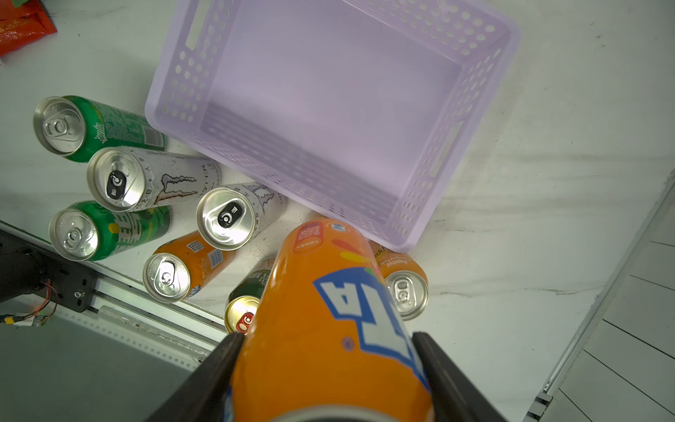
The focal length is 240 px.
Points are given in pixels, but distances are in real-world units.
Going straight from point (574, 406) to point (559, 387) covers 2.6 cm.
Seen from the camera, point (181, 319) lies at a depth of 39.1 cm.
Point (352, 129) and point (316, 98) sit about 6.4 cm from each other.
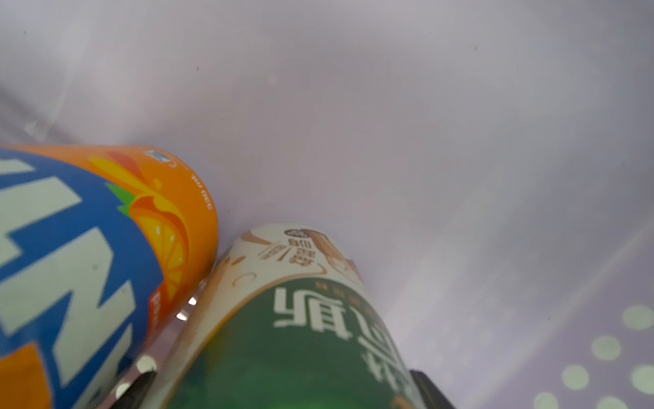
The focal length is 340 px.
Going straight from point (315, 21) to point (476, 137) covers 7.6 cm.
Seen from the camera, point (211, 218) lies at a depth of 13.2 cm.
Point (289, 138) and point (596, 77) sit about 11.6 cm from each other.
